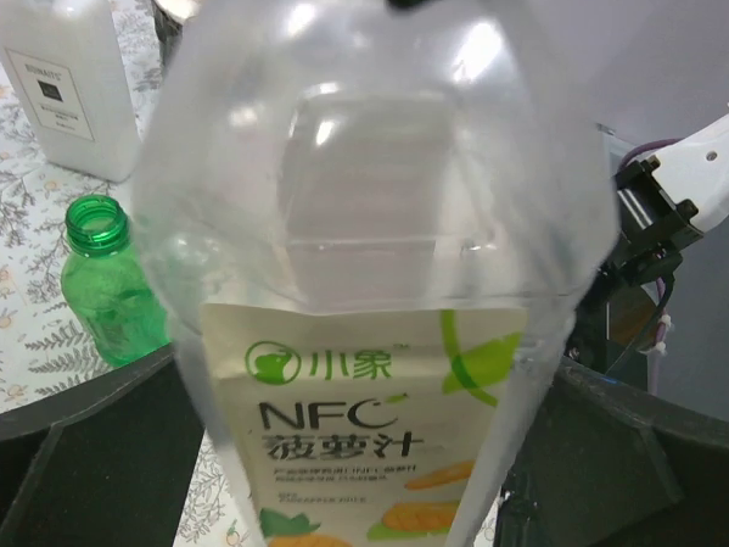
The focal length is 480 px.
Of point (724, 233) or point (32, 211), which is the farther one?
point (724, 233)

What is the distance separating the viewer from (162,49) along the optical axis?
0.471 metres

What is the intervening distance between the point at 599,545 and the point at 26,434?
3.92 inches

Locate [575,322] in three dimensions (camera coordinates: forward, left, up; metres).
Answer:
(0.465, -0.206, -0.048)

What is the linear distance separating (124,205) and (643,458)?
44.9cm

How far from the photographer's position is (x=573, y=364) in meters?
0.112

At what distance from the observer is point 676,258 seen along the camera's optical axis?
376 mm

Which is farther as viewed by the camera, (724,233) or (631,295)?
(724,233)

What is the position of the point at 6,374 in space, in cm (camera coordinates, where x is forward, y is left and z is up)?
(33.2, 25.4, -7.2)

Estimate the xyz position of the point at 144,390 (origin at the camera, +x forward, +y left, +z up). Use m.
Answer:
(0.100, 0.047, -0.025)

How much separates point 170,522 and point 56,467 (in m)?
0.052

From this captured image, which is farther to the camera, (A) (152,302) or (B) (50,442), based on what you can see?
(A) (152,302)

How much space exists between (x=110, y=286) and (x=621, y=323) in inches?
17.98

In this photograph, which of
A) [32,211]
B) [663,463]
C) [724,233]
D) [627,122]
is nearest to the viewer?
[663,463]

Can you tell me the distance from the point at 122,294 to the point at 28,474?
218 mm

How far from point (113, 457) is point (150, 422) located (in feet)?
0.048

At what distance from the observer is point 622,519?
0.080 metres

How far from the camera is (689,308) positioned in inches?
20.46

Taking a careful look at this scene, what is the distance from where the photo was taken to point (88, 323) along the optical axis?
0.280 m

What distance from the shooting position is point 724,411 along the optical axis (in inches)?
17.98

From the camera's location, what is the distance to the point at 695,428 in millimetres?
75

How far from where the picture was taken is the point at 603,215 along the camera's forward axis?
391mm

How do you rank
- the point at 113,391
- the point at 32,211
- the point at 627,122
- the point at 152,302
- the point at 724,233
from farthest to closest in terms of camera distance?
1. the point at 627,122
2. the point at 724,233
3. the point at 32,211
4. the point at 152,302
5. the point at 113,391
